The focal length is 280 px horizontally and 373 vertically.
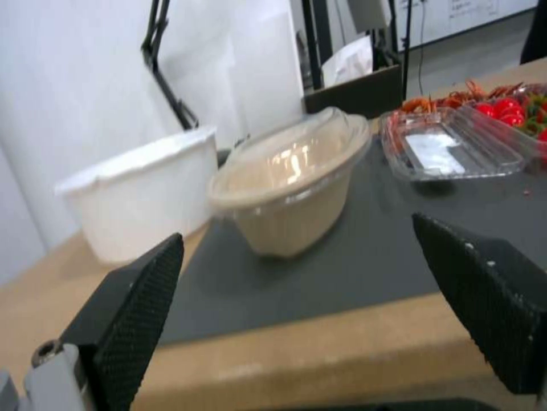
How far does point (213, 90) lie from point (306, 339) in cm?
68.2

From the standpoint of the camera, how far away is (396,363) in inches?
6.00

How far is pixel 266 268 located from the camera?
25.5cm

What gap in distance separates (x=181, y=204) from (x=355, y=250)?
0.23 m

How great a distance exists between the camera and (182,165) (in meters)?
0.34

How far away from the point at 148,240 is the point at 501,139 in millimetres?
395

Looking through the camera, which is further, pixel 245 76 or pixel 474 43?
pixel 474 43

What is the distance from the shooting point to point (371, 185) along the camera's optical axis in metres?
0.33

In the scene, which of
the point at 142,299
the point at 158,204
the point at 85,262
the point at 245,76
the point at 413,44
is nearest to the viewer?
the point at 142,299

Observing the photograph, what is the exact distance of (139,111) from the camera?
2.582ft

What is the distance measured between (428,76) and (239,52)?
2529 mm

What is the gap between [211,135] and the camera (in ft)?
1.27

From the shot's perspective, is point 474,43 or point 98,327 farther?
point 474,43

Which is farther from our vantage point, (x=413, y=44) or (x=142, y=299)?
(x=413, y=44)

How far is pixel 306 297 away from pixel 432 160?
6.95 inches

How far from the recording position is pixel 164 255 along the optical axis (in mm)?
100

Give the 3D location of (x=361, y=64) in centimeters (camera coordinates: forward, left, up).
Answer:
(66.9, -21.4, 25.9)

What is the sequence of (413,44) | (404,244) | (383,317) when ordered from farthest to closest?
1. (413,44)
2. (404,244)
3. (383,317)

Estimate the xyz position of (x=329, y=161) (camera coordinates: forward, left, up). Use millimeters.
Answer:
(217, -44, 27)

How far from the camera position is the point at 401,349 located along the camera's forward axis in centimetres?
15.1

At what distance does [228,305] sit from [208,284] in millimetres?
44

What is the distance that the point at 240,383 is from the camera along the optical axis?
170 millimetres

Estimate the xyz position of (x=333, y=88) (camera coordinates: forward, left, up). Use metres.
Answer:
(0.633, -0.138, 0.204)
